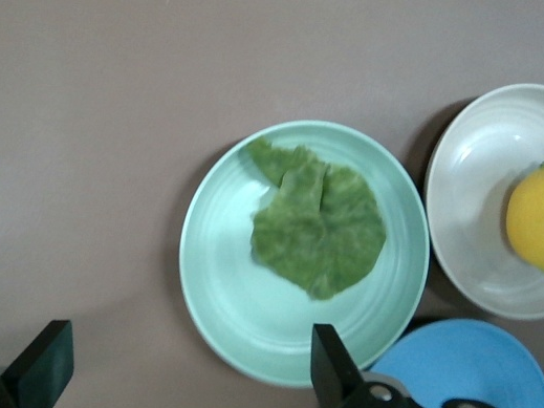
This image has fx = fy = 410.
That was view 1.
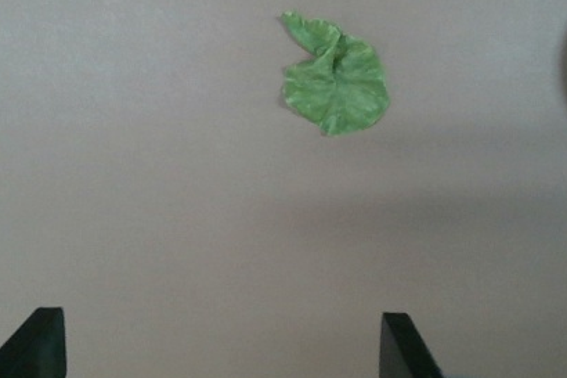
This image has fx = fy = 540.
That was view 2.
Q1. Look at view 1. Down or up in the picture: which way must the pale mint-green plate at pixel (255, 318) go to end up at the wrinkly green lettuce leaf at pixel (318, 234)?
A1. up

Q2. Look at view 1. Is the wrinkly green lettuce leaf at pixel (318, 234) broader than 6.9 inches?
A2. nope

